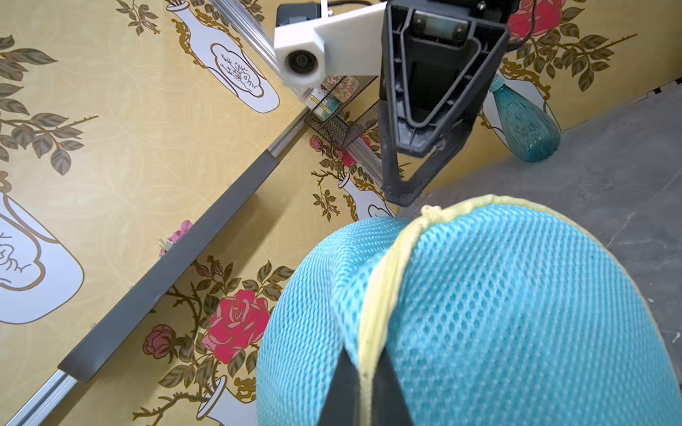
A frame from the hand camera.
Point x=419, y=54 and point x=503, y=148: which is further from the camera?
Point x=503, y=148.

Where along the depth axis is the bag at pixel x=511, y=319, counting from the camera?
96 millimeters.

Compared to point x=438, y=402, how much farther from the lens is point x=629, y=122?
401 millimeters.

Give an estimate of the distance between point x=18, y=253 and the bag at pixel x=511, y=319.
653 millimeters.

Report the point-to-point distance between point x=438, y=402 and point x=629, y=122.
649 millimeters.

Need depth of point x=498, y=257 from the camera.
106 millimeters.

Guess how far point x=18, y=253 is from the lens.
486 millimeters.

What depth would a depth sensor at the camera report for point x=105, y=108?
602 millimeters.

